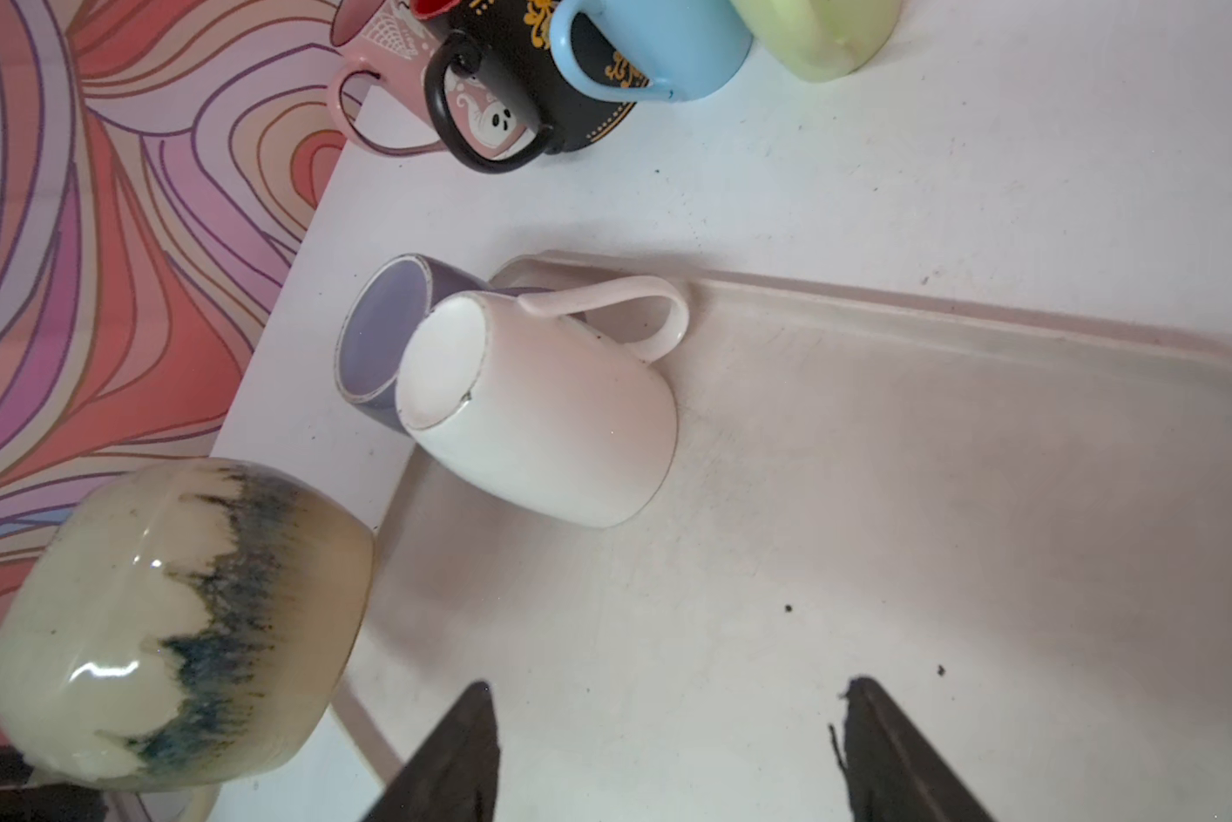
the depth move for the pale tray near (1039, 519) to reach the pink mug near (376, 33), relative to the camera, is farther
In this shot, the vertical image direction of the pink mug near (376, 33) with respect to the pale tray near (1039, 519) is up.
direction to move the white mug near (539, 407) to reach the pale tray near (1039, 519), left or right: right
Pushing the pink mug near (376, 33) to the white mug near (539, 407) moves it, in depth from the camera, closer
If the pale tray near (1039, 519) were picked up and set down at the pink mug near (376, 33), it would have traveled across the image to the left.
